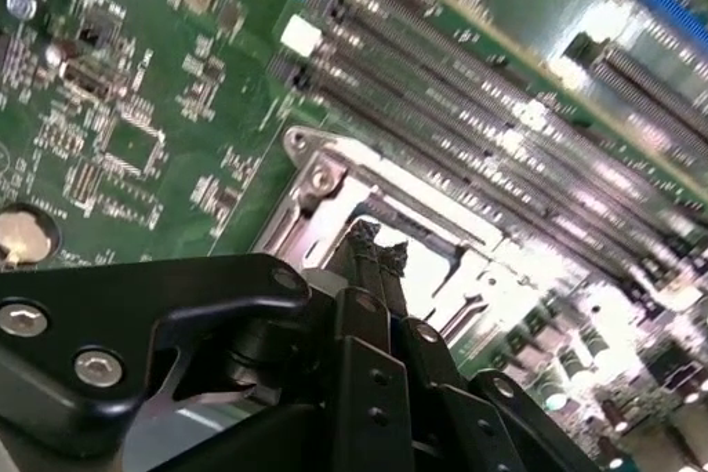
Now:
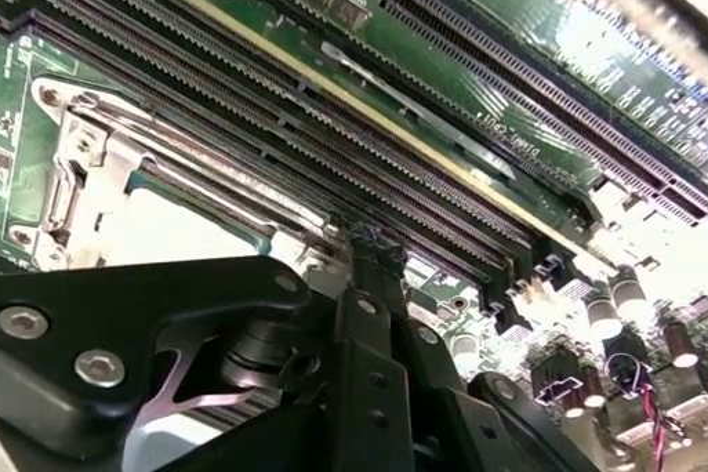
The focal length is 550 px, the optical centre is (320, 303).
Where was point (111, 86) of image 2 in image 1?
[348, 132]
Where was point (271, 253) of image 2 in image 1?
[459, 269]
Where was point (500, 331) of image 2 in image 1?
[652, 317]
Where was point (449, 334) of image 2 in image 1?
[583, 337]
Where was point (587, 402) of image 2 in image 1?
[703, 385]
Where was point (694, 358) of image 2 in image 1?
out of view
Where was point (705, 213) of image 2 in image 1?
out of view
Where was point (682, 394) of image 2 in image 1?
out of view
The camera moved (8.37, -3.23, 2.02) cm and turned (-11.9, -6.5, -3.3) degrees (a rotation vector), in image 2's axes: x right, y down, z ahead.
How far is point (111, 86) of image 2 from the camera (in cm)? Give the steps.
In image 1: (348, 132)
Lens distortion: small
Corrected for the turn = (348, 132) rotated by (11.9, 6.5, 3.3) degrees = (432, -4)
Shift in x = 432 - 111 = 321 px
Pixels from centre = 432 - 320 = 112 px
Depth = (focal length * move right - pixels from centre * move ahead) / shift = (550 * 8.37 - 112 * 2.02) / 321 = (4603.5 - 226.24) / 321 = 4377.26 / 321 = 13.6 cm
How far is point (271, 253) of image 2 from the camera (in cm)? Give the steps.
In image 1: (459, 269)
Lens distortion: small
Corrected for the turn = (459, 269) rotated by (11.9, 6.5, 3.3) degrees = (539, 158)
Shift in x = 539 - 271 = 268 px
Pixels from centre = 539 - 320 = 219 px
Depth = (focal length * move right - pixels from centre * move ahead) / shift = (550 * 8.37 - 219 * 2.02) / 268 = (4603.5 - 442.38) / 268 = 4161.12 / 268 = 15.5 cm
